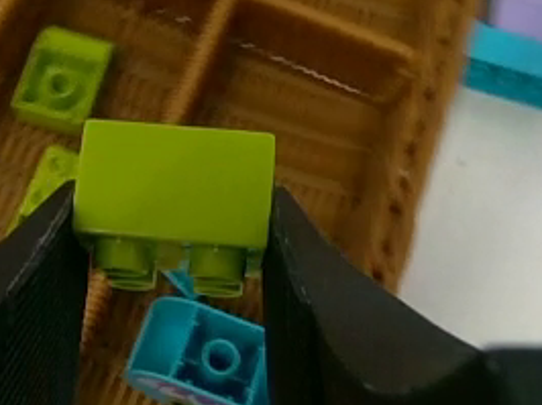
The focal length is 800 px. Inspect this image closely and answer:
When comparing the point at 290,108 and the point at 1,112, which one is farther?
the point at 290,108

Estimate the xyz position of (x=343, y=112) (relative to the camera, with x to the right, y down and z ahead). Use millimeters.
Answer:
(35, -44, 388)

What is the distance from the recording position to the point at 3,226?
34.5cm

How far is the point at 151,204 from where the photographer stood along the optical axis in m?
0.12

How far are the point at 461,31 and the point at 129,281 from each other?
25.0 centimetres

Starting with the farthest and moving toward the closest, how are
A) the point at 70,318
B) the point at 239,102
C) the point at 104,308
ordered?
the point at 239,102 → the point at 104,308 → the point at 70,318

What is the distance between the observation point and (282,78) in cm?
38.7

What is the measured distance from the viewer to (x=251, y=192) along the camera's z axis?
126mm

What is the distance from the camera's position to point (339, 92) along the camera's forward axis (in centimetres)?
38.9

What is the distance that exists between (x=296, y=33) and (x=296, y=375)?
0.917ft

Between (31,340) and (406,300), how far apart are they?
29.8 cm

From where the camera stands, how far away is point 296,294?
0.10 m

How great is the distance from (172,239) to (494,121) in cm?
31.6

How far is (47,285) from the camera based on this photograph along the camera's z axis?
4.12 inches

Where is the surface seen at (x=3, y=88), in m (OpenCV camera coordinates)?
(-0.123, -0.052, 0.354)

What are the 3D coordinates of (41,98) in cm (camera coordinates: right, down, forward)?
(-10.2, -4.6, 34.6)

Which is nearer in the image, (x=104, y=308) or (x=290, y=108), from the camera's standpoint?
(x=104, y=308)

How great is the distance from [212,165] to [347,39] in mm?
232

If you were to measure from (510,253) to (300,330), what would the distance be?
32.5 centimetres

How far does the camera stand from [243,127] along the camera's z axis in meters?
0.38

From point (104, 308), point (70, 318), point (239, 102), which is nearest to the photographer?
point (70, 318)

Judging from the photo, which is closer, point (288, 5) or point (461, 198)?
point (288, 5)

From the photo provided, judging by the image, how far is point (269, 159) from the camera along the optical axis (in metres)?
0.13
